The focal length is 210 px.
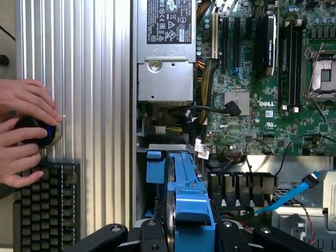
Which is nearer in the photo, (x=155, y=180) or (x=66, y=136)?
(x=155, y=180)

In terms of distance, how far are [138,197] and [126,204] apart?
0.17 meters

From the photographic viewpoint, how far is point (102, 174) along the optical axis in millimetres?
418

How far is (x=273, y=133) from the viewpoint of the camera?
0.38 meters

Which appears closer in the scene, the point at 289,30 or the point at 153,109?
the point at 153,109

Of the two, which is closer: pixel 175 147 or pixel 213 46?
pixel 175 147

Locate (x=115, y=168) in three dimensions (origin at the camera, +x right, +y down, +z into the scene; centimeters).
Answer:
(-10.6, 8.0, 41.7)

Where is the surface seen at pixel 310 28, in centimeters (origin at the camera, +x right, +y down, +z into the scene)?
(25.2, -17.7, 36.2)

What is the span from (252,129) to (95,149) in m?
0.31

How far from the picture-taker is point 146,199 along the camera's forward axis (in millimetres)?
297

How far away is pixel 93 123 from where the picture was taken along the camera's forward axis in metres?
0.42

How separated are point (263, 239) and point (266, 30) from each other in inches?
12.00

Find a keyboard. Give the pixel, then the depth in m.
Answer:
(47, 210), 0.389 m

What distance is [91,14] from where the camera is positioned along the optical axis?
0.41 meters

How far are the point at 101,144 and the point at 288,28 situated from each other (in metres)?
0.40

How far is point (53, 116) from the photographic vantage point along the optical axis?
389 mm

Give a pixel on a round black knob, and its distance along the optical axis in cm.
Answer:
(41,140), 38.4 cm

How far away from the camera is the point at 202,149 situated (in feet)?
1.06

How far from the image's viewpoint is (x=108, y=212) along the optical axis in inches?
16.55
